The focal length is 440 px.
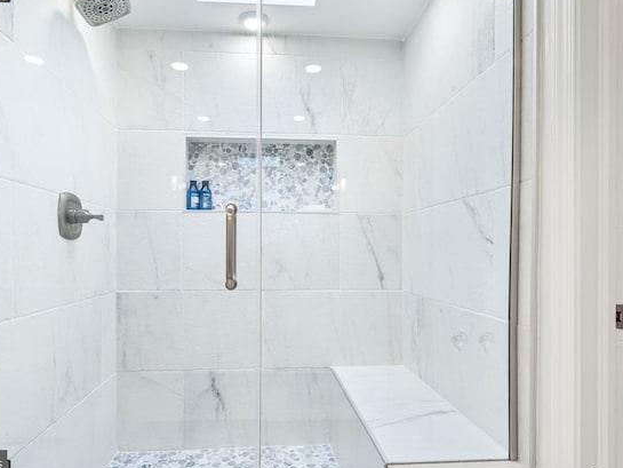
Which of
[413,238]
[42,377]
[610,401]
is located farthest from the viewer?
[413,238]

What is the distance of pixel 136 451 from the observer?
5.02 feet

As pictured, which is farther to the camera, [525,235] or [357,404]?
[357,404]

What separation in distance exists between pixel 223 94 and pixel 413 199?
2.59 ft

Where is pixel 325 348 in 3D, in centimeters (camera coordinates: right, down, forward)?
(5, 41, 158)

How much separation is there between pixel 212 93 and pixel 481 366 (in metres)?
1.32

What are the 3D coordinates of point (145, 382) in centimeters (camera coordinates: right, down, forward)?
(-59, 53, 154)

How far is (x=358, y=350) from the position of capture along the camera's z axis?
160cm

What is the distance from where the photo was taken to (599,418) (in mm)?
1141

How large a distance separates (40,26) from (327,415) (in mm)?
1595

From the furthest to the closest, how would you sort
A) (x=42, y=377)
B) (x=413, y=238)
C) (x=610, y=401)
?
(x=413, y=238) > (x=42, y=377) > (x=610, y=401)

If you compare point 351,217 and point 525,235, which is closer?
point 525,235

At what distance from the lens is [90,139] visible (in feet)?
4.86

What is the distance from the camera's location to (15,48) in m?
1.24

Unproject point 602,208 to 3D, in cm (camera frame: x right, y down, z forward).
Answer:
(74, -6, 114)

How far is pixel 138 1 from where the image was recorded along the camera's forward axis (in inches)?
59.3

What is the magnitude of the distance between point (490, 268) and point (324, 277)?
553mm

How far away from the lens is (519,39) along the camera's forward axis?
1.32m

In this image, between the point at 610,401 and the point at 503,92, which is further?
the point at 503,92

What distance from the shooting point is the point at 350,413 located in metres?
1.55

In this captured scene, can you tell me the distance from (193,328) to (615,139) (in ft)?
4.58

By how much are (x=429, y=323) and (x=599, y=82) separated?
36.0 inches

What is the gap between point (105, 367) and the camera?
151 centimetres
